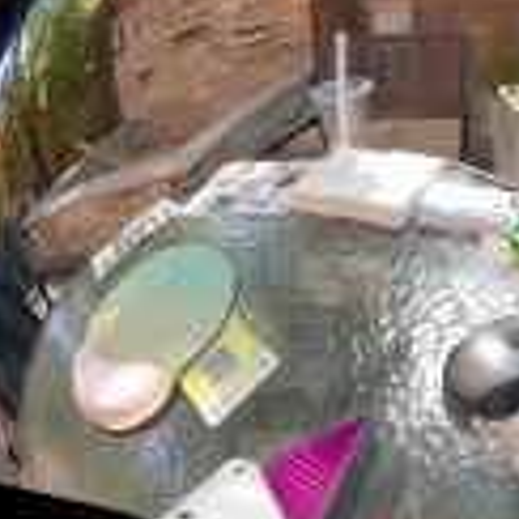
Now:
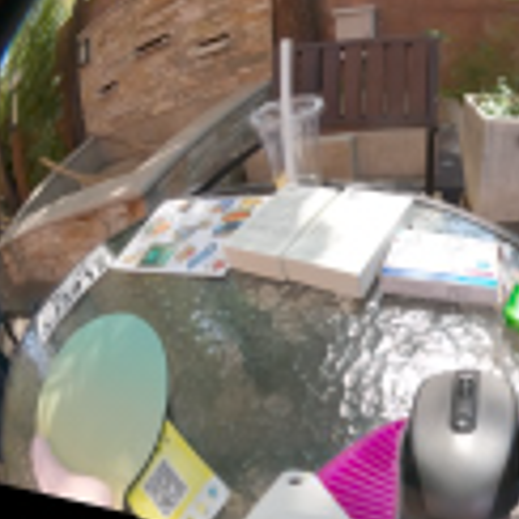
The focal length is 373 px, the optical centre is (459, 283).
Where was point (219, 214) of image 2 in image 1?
[279, 173]
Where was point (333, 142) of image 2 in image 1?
[374, 129]
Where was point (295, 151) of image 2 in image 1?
[348, 123]
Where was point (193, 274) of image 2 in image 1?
[259, 213]
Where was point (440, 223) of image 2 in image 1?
[466, 180]
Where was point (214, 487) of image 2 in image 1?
[266, 359]
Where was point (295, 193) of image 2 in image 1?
[349, 155]
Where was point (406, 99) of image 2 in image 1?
[442, 90]
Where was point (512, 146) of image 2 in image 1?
out of view
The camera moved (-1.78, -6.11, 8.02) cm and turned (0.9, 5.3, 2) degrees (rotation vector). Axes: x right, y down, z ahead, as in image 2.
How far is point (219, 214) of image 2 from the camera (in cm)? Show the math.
Same point in image 1: (279, 173)
Lens distortion: too large to triangulate
Estimated depth: about 38.6 cm
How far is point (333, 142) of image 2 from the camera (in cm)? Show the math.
Same point in image 1: (374, 129)
Lens distortion: too large to triangulate
Estimated depth: about 184.1 cm
